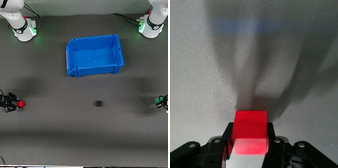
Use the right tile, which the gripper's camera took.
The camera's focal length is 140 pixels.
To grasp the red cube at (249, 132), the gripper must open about 36 millimetres.
